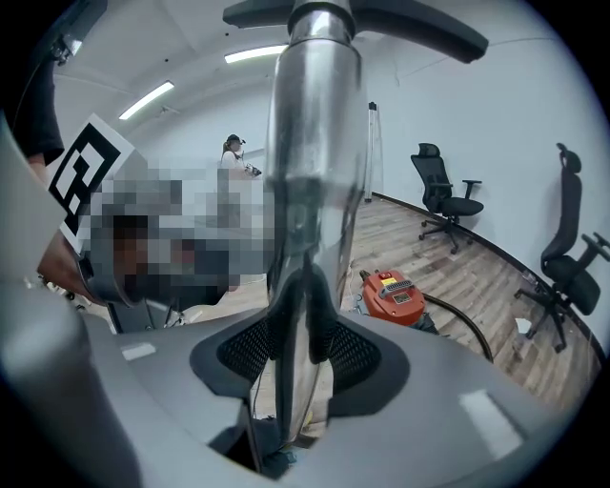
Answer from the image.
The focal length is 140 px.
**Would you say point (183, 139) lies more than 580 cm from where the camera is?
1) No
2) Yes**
1

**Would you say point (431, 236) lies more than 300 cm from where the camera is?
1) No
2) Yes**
1

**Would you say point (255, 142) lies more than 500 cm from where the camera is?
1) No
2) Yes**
1

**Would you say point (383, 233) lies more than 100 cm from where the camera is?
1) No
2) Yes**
2

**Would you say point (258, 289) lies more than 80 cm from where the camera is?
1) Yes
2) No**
1

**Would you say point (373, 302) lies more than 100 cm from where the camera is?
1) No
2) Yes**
1

